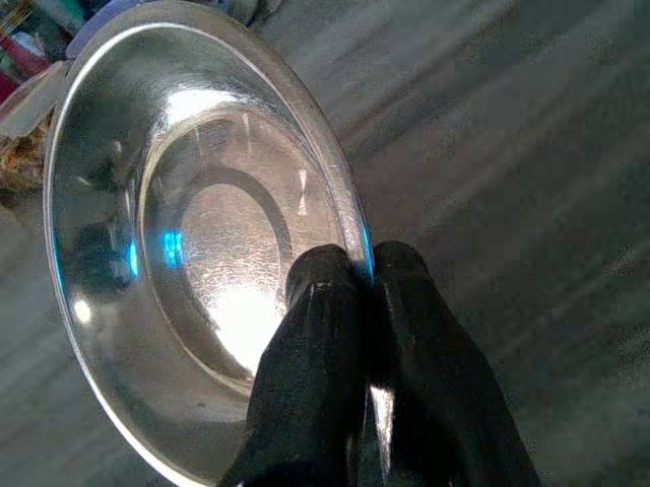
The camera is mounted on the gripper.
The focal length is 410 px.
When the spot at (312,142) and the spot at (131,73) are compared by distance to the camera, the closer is the spot at (312,142).
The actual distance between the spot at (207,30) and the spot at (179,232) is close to 8.9 centimeters.
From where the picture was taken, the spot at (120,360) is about 16.0 centimeters away.
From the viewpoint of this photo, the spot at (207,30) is 9.5 centimeters away.
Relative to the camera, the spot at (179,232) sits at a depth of 16.4 centimeters.
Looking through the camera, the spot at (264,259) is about 14.0 centimeters away.
